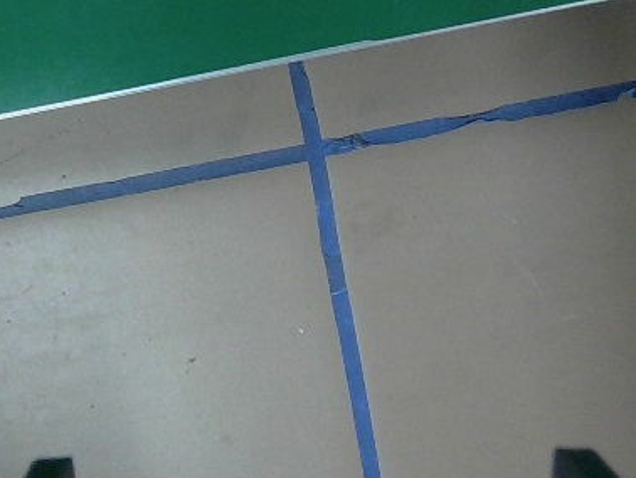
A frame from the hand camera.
<question>How far off is the surface at (157, 140) from the surface at (416, 101)? Answer in mm.</question>
<answer>152 millimetres</answer>
<question>How far back from the lens is the surface at (451, 95)? Answer in mm.</question>
<answer>450 millimetres</answer>
<question>From the surface at (559, 170), how far is the surface at (471, 120)? Answer in mm.</question>
<answer>59 millimetres</answer>
<question>From where this photo was taken, how far away is the surface at (416, 101)? Answer in mm.</question>
<answer>449 millimetres</answer>
<question>Report the depth value at the surface at (157, 140). Answer in mm.</question>
<answer>446 millimetres</answer>
